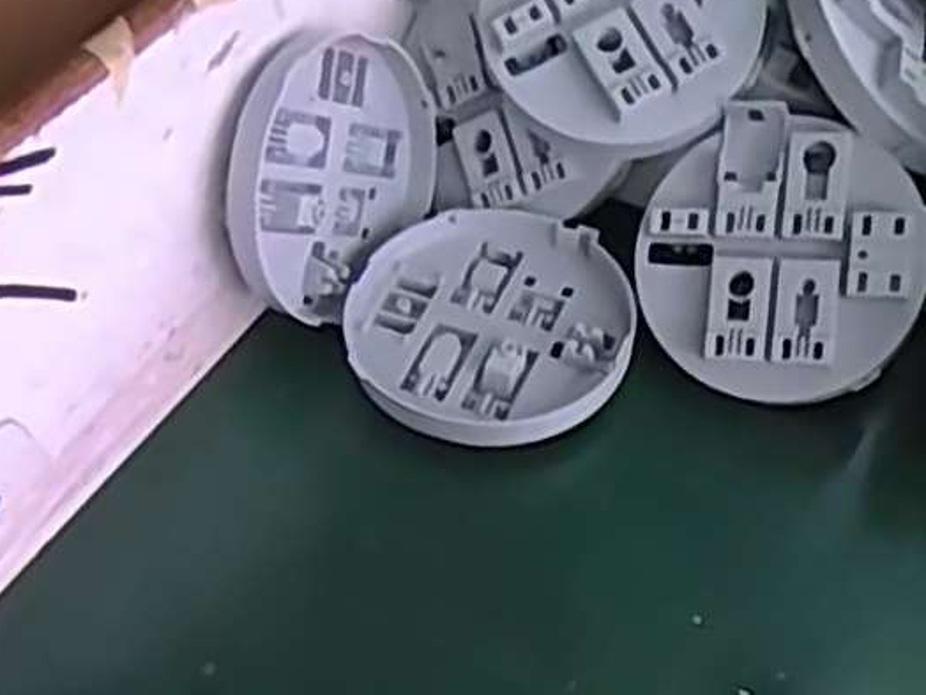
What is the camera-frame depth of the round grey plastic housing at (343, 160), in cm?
43.3
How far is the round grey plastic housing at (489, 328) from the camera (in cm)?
44.4
